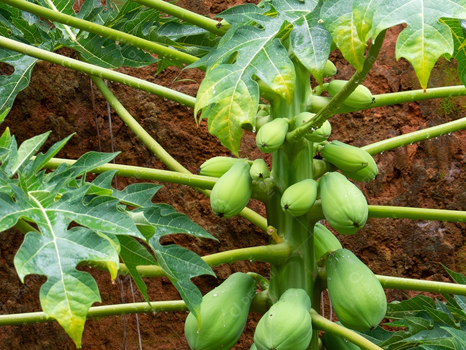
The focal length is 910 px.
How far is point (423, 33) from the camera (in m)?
1.333
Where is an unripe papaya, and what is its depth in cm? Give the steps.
Pixel: (354, 291)
Edges: (335, 250), (372, 328)
Size in pixels = √((372 − 335)² + (328 − 250)²) = 86 px
Physical size ≈ 15.1 cm
Depth = focal length × physical size ÷ size in pixels = 910 × 15.1 ÷ 86 = 159.8 cm
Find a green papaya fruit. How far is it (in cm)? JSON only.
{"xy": [221, 316], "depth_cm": 160.7}
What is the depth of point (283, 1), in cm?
159.0
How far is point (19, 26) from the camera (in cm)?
202.1
